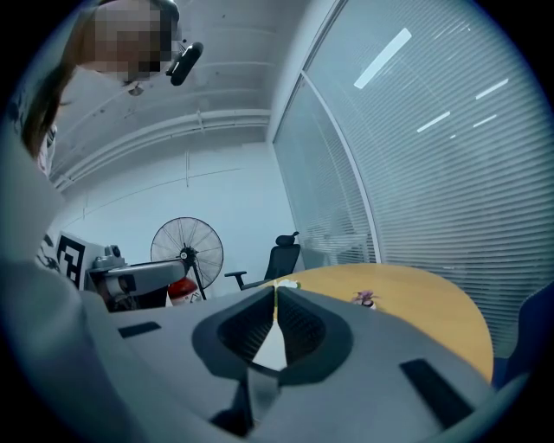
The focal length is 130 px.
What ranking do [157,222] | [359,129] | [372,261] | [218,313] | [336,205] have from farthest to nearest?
[157,222]
[336,205]
[372,261]
[359,129]
[218,313]

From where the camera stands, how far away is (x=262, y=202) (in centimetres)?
180.3

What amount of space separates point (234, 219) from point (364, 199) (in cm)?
150.9

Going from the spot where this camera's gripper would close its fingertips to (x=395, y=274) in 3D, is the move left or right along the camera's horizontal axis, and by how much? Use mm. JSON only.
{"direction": "right", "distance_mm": 544}

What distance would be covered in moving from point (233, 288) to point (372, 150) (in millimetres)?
1956

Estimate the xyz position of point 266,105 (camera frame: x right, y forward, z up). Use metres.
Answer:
(-0.205, 1.657, 1.843)

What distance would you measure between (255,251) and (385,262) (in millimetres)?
1424

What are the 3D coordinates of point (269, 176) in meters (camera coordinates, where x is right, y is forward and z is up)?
(-0.142, 1.886, 0.695)

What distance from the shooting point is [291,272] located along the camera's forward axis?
116.2 centimetres

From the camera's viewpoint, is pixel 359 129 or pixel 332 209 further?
pixel 332 209

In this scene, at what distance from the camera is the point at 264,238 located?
68.17 inches

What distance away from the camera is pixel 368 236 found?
70.8 centimetres

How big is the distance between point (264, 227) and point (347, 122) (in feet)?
4.753

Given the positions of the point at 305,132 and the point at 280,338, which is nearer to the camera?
the point at 280,338

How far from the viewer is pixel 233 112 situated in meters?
1.415

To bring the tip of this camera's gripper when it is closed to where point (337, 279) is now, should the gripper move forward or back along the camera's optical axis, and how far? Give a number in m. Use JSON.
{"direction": "forward", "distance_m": 0.531}

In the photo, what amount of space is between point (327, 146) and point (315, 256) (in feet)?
3.494

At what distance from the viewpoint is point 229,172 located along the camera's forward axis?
1.792m

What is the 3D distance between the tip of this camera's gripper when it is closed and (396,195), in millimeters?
720

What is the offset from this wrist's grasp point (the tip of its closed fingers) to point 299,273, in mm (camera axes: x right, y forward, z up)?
(149, 785, -314)

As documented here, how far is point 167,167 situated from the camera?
1610 mm

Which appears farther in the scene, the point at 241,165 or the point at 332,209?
the point at 241,165

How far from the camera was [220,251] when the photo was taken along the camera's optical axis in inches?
51.45

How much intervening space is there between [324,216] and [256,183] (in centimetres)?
114.4

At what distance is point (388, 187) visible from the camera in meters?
0.532

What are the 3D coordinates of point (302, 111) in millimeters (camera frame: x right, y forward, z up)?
(216, 984, 1030)

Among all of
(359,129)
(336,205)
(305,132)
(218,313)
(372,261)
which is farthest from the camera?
(305,132)
